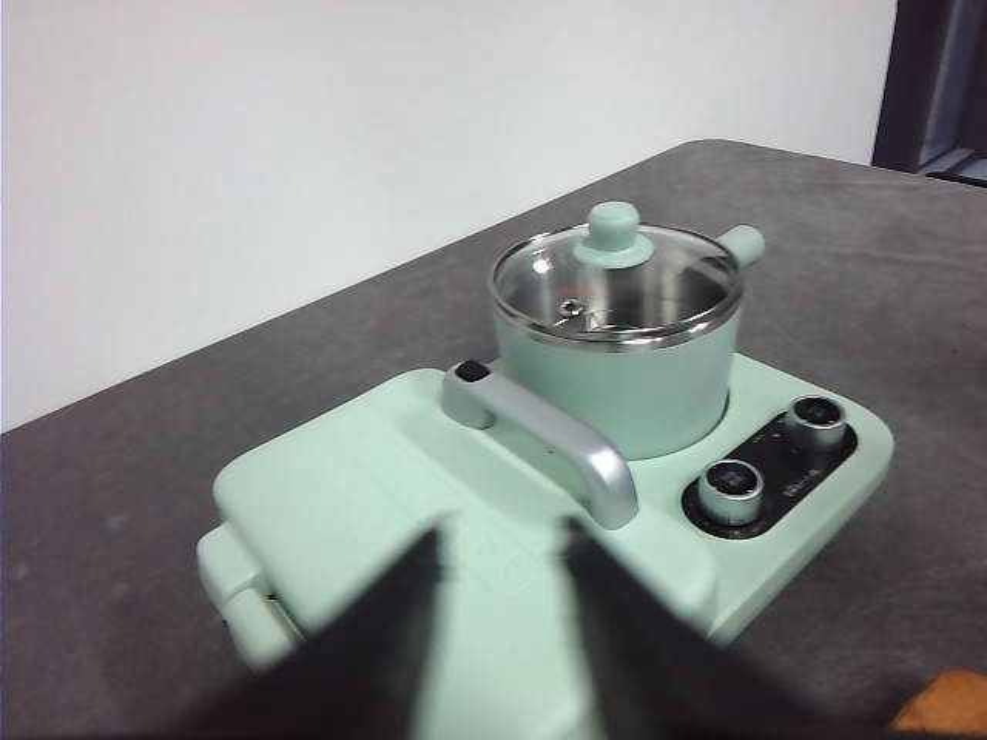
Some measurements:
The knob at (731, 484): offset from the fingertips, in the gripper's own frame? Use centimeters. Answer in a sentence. In the end effector's own frame, reaching the knob at (731, 484) takes a move of 12.1 centimeters right, 11.9 centimeters down and 22.7 centimeters forward.
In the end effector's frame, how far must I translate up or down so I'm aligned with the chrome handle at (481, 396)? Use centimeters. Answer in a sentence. In the gripper's frame, the vertical correction needed to align with the chrome handle at (481, 396) is 7.8 centimeters down.
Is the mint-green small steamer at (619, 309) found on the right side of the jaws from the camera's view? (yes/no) Yes.
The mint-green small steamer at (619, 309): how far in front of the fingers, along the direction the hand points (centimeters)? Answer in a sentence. Depth-wise, along the approach, the mint-green small steamer at (619, 309) lies in front of the fingers by 31.3 centimeters.
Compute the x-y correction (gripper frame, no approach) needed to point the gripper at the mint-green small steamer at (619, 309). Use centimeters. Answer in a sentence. To line the gripper up with the mint-green small steamer at (619, 309) in its own frame, it should move 6.9 centimeters right and 4.4 centimeters down.
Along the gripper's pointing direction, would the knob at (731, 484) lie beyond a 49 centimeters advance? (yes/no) No.
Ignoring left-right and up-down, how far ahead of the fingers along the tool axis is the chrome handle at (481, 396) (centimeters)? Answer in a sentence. Counting only the direction the gripper points, the chrome handle at (481, 396) is ahead of the jaw tips by 25.3 centimeters.
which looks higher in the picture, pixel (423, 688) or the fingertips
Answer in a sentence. In the picture, the fingertips appear higher than pixel (423, 688).
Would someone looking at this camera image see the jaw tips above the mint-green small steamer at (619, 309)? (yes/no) No.
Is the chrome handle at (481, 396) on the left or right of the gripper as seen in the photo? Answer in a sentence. To center on the chrome handle at (481, 396), the arm must translate left.
